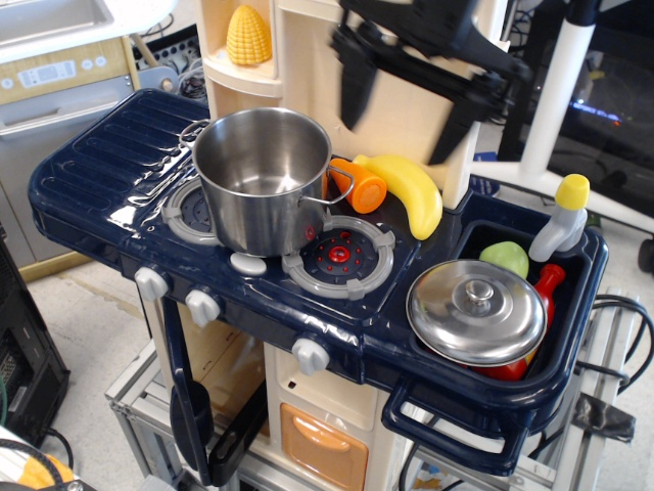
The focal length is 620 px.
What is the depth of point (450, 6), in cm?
29.0
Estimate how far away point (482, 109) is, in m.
0.32
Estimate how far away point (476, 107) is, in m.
0.31
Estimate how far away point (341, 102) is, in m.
0.35
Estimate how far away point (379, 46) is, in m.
0.33
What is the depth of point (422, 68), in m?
0.32
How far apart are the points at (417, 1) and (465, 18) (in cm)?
2.4
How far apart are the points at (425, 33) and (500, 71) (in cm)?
4.1
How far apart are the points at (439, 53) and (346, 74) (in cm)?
5.2
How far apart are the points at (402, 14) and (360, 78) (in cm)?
3.8
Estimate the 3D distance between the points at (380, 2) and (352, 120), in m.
0.06
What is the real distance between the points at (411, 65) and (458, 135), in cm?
4.4
